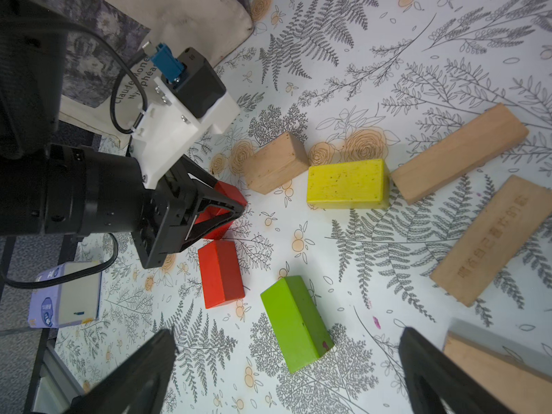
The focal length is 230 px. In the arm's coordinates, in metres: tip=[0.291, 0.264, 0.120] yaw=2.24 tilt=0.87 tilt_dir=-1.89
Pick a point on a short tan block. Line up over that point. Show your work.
Short tan block: at (275, 163)
Where the gripper would land: (360, 305)
Error right in the image ~ -0.063 m
Error up in the image ~ 0.117 m
Image right, in the arm's axes = (cos(yaw), sin(yaw)) = (cos(2.24), sin(2.24)) = (-0.620, 0.784)
Image up, in the arm's axes = (-sin(yaw), cos(yaw)) = (-0.784, -0.620)
Move = error right * image right + error up * image up = -0.063 * (-0.620, 0.784) + 0.117 * (-0.784, -0.620) = (-0.053, -0.122) m
New position = tip + move = (0.291, 0.264) + (-0.053, -0.122) = (0.238, 0.142) m
Distance to move = sqrt((-0.053)**2 + (-0.122)**2) = 0.133 m
Lined up before the move (within 0.02 m)? 0.133 >= 0.02, so no
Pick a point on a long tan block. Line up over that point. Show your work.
Long tan block: at (459, 153)
Where the gripper would land: (360, 305)
Error right in the image ~ 0.077 m
Error up in the image ~ 0.099 m
Image right, in the arm's axes = (cos(yaw), sin(yaw)) = (cos(2.24), sin(2.24)) = (-0.620, 0.784)
Image up, in the arm's axes = (-sin(yaw), cos(yaw)) = (-0.784, -0.620)
Move = error right * image right + error up * image up = 0.077 * (-0.620, 0.784) + 0.099 * (-0.784, -0.620) = (-0.125, -0.001) m
New position = tip + move = (0.291, 0.264) + (-0.125, -0.001) = (0.166, 0.263) m
Distance to move = sqrt((-0.125)**2 + (-0.001)**2) = 0.125 m
Lined up before the move (within 0.02 m)? 0.125 >= 0.02, so no
